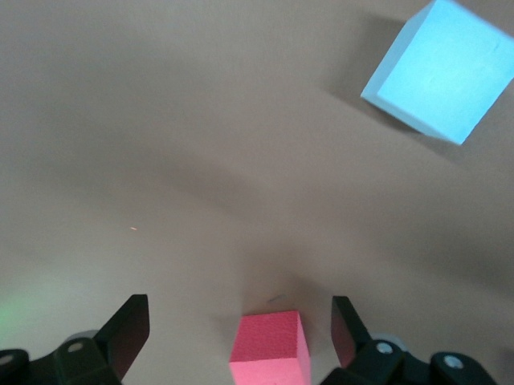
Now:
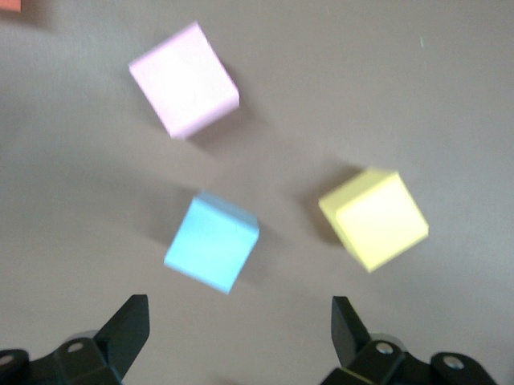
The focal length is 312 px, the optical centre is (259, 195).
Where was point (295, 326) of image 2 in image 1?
[497, 223]
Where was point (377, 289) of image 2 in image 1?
out of view
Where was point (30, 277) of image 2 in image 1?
[176, 134]
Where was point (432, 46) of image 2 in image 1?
out of view
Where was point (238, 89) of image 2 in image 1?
out of view
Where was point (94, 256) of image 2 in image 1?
[252, 110]
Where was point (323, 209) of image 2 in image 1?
out of view
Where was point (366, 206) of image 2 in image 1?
out of view
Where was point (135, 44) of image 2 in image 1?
out of view
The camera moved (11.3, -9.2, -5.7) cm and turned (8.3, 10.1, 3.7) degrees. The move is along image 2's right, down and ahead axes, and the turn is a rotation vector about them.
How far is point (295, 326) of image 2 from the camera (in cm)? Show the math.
In image 1: (497, 223)
Lens distortion: small
Corrected for the turn = (497, 223) rotated by (-8.3, -10.1, -3.7) degrees = (426, 251)
Shift in x = 426 - 295 = 131 px
Pixels from centre = 426 - 259 = 167 px
Depth = (focal length · move right - pixels from centre · move ahead) / shift = (312 · 11.3 - 167 · (-5.7)) / 131 = (3525.6 - (-951.9)) / 131 = 4477.5 / 131 = 34.2 cm
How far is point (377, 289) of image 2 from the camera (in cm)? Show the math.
In image 1: out of view, so can't triangulate
Depth by eye ≈ 33.7 cm
